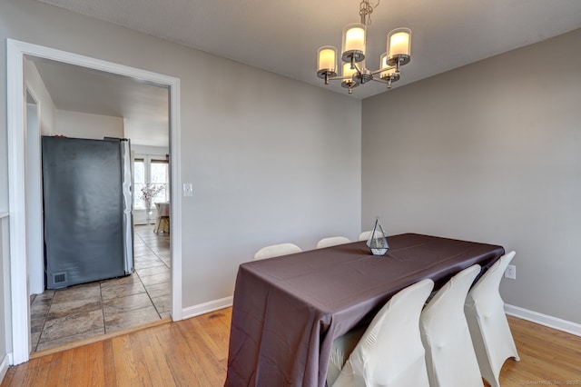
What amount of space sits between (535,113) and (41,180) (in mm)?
4974

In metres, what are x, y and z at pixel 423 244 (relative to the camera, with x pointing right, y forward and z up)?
(1.08, 2.19, -0.42)

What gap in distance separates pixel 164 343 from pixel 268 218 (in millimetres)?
1462

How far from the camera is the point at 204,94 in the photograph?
8.29ft

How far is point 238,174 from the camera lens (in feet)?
9.04

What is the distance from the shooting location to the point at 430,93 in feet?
10.2

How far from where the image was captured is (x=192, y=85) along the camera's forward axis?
2.45 meters

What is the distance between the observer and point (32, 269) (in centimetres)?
292

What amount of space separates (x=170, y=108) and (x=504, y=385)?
3131mm

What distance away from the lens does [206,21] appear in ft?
6.77

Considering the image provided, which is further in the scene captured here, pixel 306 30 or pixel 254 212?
pixel 254 212

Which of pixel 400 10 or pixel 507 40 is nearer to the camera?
pixel 400 10

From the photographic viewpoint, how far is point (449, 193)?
2.95 m

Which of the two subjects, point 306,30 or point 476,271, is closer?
point 476,271

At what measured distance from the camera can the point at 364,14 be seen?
180 centimetres

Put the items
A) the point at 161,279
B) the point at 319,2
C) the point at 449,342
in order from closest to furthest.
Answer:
the point at 449,342 → the point at 319,2 → the point at 161,279

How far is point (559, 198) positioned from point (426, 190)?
113cm

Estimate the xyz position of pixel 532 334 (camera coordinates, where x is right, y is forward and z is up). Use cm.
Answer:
(198, 220, -115)

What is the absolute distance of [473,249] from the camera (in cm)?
204

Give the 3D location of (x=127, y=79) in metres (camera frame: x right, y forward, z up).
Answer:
(-1.35, 2.22, 0.94)

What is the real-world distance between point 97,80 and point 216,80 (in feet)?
5.09

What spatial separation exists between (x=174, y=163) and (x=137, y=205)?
255 inches

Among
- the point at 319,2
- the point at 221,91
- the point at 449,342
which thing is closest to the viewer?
the point at 449,342
